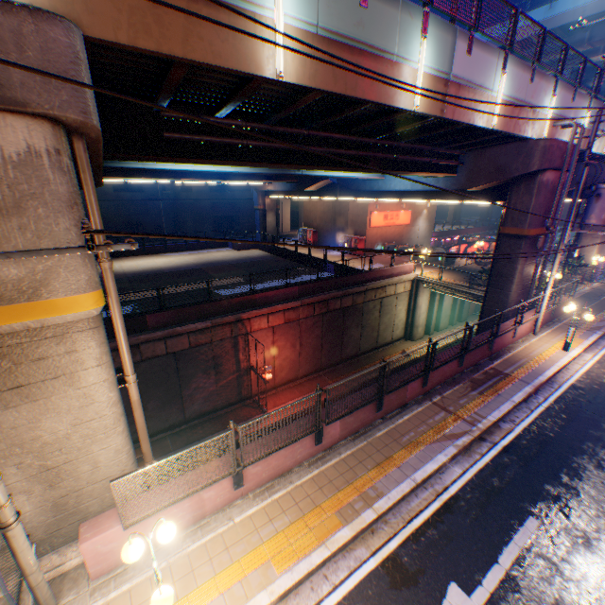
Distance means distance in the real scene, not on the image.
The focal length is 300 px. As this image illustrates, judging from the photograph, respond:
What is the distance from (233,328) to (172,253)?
70.2 feet

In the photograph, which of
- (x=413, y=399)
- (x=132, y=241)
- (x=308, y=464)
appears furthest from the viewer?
(x=413, y=399)

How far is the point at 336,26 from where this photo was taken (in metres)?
7.48

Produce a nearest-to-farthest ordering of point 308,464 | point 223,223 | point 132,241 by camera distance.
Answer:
point 132,241
point 308,464
point 223,223

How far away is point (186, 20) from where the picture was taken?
5812 mm

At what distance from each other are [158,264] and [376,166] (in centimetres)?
2372

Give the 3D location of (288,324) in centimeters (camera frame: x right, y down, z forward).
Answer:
(-91, 148, 2009)

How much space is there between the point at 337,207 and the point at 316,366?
831 inches

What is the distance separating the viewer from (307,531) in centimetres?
650

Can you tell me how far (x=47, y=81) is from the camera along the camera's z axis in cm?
444

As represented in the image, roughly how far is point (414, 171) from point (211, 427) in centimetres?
1804

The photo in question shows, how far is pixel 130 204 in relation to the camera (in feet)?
135

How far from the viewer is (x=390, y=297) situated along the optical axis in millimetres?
25453

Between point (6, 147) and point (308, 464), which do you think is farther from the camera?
point (308, 464)

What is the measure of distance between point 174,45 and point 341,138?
25.2ft

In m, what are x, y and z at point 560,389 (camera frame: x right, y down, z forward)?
(9.86, 3.35, 11.58)

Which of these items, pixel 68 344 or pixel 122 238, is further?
pixel 122 238

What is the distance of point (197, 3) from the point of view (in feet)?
19.1

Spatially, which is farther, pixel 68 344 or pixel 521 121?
pixel 521 121

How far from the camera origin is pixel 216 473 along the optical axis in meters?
6.35

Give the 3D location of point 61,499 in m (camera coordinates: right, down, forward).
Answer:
(-5.06, 4.14, 6.36)

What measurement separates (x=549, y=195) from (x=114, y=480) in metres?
21.1

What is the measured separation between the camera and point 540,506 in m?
7.27
